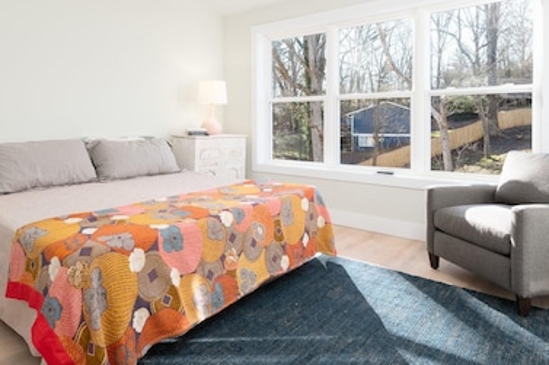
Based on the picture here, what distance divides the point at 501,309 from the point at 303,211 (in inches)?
48.7

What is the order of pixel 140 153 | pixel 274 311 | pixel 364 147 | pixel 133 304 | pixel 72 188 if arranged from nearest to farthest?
1. pixel 133 304
2. pixel 274 311
3. pixel 72 188
4. pixel 140 153
5. pixel 364 147

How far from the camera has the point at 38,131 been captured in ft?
11.5

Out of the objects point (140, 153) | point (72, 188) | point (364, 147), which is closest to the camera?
point (72, 188)

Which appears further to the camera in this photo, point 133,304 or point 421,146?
point 421,146

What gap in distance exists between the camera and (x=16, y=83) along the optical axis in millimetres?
3318

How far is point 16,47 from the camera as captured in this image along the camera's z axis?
3274 millimetres

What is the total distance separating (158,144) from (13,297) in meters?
2.13

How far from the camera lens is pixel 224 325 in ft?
7.54

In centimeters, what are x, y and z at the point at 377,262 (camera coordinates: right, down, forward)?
(75, 57, 329)

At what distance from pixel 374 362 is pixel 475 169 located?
232cm

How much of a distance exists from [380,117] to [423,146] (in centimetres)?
51

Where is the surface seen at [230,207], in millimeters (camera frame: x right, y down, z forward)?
(-256, 131, 2426)

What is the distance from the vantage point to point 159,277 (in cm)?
191

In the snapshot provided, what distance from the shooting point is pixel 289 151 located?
496 cm

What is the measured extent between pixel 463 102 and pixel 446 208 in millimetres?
1203

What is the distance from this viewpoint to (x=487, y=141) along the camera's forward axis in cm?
364

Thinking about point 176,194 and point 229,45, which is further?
point 229,45

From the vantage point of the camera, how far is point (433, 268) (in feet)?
10.4

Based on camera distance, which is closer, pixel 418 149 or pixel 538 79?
pixel 538 79

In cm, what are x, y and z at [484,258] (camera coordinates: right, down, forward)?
(123, 43, 267)

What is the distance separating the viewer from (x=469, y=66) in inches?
143

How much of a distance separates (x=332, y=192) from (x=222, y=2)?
2515mm
